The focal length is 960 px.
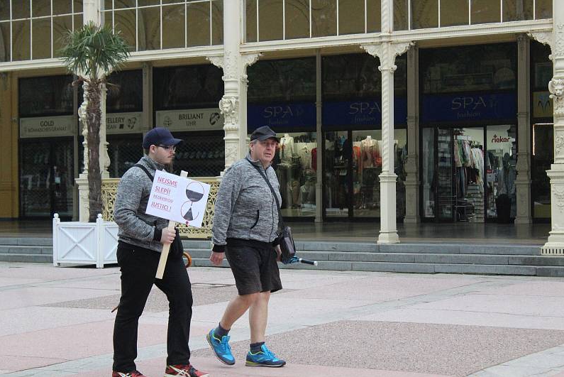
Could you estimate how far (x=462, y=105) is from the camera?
24015 mm

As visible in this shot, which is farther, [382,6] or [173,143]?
[382,6]

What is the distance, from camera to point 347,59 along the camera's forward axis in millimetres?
25204

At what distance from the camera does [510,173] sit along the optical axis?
23.8 metres

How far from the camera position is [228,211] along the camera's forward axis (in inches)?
293

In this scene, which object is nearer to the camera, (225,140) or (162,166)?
(162,166)

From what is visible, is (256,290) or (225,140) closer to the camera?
(256,290)

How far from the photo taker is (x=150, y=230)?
6778 millimetres

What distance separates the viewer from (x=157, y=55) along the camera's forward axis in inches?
746

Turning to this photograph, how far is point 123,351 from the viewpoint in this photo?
682 cm

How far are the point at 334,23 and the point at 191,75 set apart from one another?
10.1 meters

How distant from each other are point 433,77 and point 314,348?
666 inches

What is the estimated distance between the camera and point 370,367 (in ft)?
24.3

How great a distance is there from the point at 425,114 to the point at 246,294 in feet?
57.8

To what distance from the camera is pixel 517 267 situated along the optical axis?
49.1ft

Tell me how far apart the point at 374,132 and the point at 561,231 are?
33.7 ft

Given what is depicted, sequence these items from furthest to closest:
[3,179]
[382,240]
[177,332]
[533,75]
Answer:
1. [3,179]
2. [533,75]
3. [382,240]
4. [177,332]

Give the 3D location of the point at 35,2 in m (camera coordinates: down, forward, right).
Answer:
(-3.92, 20.36, -5.19)

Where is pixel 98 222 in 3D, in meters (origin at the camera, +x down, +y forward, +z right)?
(0.61, 17.28, -3.29)

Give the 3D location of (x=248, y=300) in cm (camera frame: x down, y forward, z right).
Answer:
(87, 750, -26)

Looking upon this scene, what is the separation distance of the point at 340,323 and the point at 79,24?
1219 centimetres

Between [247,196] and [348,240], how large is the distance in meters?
10.5

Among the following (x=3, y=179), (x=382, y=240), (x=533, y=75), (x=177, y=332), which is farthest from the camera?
(x=3, y=179)
